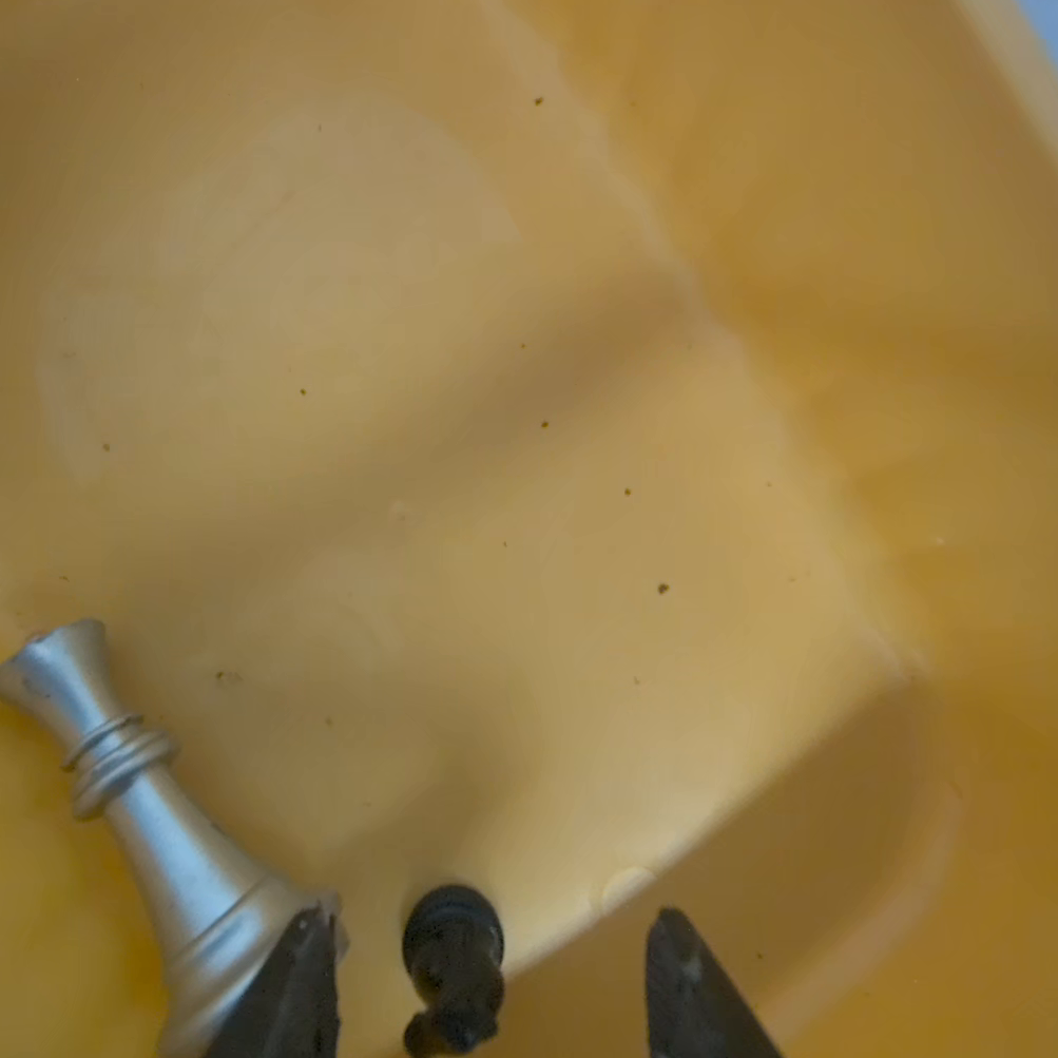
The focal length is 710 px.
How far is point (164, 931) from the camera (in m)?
0.10
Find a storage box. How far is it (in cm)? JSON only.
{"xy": [629, 232], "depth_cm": 12.9}
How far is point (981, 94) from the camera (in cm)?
7.7
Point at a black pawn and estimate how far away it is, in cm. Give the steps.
Location: (453, 973)
Opposite edges: (408, 974), (503, 971)
Size in pixels = √((503 − 408)² + (974 − 971)²) = 95 px
Actual size ≈ 1.5 cm
Depth = focal length × actual size ÷ size in pixels = 710 × 1.5 ÷ 95 = 11.2 cm
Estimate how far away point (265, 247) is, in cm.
12.5
